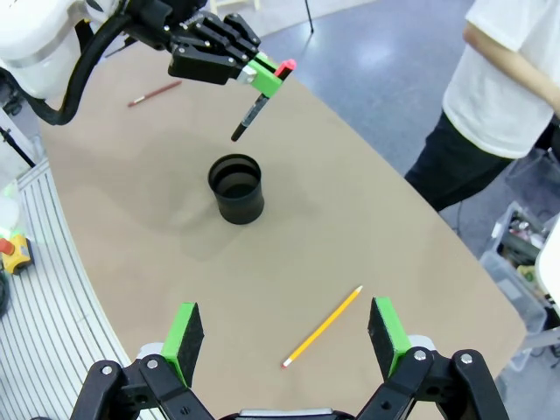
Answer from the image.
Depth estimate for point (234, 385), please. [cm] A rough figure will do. 45 cm
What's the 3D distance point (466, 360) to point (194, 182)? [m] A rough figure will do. 0.56 m
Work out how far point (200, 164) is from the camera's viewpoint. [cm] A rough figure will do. 60 cm
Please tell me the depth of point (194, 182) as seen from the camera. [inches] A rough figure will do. 23 in
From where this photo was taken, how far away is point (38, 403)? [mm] 511 mm
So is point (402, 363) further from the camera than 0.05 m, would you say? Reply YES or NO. YES
